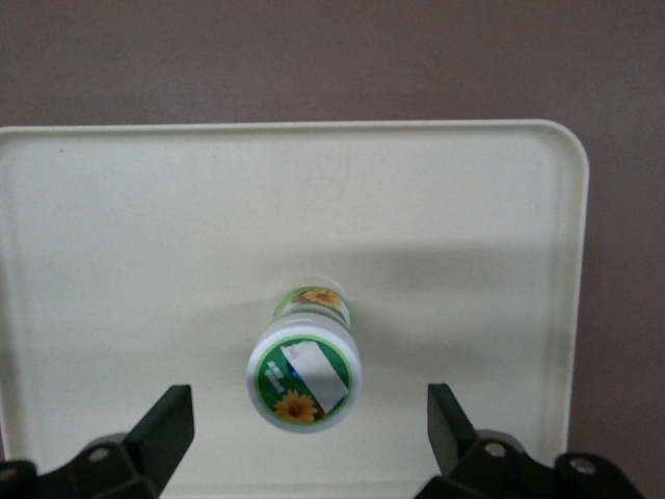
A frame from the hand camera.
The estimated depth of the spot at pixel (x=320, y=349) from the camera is 18.3 centimeters.
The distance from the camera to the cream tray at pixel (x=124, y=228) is 25.8 centimeters.
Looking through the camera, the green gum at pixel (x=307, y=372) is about 18.5 centimeters away.
